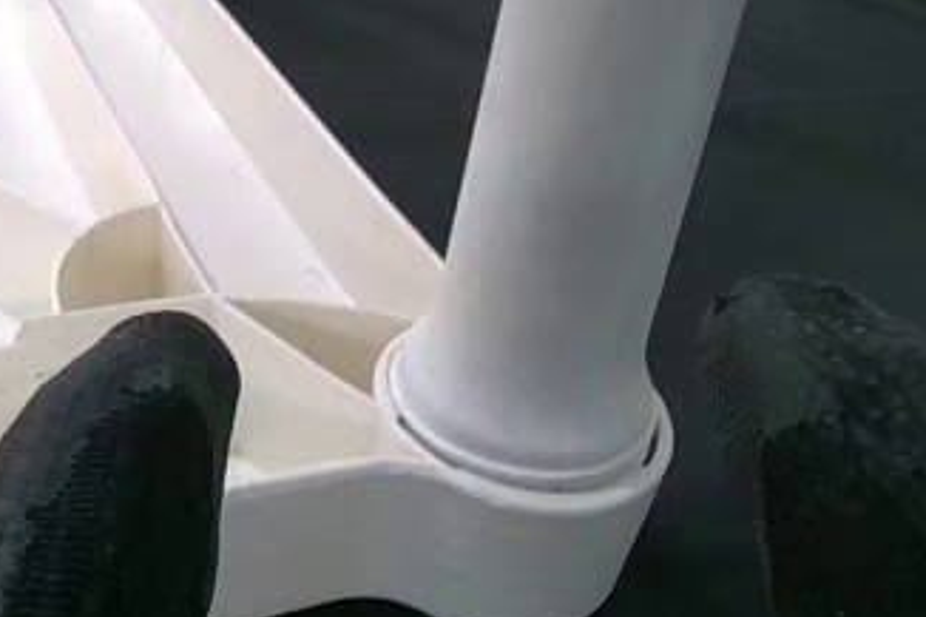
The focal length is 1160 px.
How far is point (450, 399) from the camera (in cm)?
20.2
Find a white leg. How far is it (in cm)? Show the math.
Pixel: (524, 382)
Endpoints: (480, 115), (696, 164)
Size in pixels = √((696 - 480)² + (164 - 115)²) = 221 px
Actual size ≈ 3.5 cm
Depth = focal length · actual size / size in pixels = 1160 · 3.5 / 221 = 18.4 cm
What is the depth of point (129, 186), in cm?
26.8
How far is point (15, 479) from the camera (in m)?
0.07
